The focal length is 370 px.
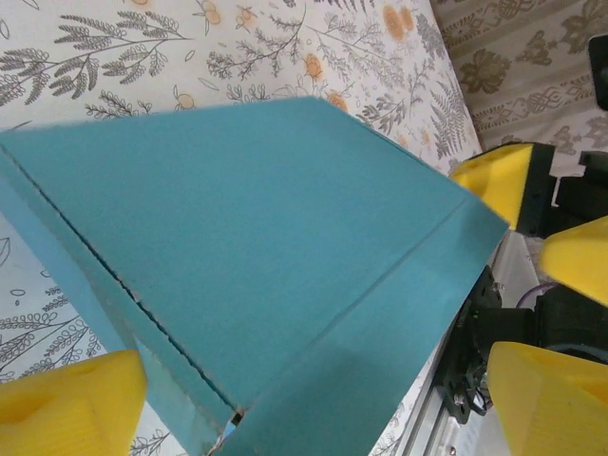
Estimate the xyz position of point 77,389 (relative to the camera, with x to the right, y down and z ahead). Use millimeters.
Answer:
(-45, 32, 72)

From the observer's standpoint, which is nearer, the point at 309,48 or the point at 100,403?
the point at 100,403

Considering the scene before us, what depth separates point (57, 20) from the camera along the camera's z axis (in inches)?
6.69

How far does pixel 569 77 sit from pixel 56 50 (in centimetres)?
59.7

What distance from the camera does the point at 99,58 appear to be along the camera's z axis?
7.12 inches

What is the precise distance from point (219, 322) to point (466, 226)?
132 millimetres

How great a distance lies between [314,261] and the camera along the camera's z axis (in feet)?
0.411

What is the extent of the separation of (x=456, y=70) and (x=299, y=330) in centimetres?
60.1

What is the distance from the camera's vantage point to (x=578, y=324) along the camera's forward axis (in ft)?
1.093

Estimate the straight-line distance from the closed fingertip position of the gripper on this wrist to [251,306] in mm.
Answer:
24

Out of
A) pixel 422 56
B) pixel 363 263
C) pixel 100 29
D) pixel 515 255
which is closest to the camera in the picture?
pixel 363 263

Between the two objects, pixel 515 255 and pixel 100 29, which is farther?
pixel 515 255

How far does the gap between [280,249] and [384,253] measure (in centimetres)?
4.1

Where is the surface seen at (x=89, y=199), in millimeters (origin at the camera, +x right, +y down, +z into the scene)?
(-69, -9, 116)

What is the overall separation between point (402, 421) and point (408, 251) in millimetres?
237

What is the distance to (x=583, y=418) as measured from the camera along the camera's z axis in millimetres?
62

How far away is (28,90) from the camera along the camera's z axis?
0.158 meters

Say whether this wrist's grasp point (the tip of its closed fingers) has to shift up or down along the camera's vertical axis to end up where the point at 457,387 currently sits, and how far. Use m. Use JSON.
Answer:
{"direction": "down", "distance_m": 0.130}

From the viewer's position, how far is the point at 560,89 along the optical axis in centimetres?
51.8

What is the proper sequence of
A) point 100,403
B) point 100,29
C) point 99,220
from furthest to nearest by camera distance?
point 100,29 > point 99,220 > point 100,403

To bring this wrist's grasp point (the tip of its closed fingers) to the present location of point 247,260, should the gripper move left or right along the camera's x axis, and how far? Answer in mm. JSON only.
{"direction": "left", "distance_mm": 21}

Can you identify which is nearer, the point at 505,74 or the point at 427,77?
the point at 427,77

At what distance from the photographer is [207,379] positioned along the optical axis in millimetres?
86

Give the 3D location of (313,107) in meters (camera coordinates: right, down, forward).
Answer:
(0.004, -0.074, 0.227)

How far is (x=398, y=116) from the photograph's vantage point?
0.390 meters

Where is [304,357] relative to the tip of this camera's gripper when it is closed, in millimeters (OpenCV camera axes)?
(-3, 0, 5)

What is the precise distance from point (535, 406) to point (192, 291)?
85mm
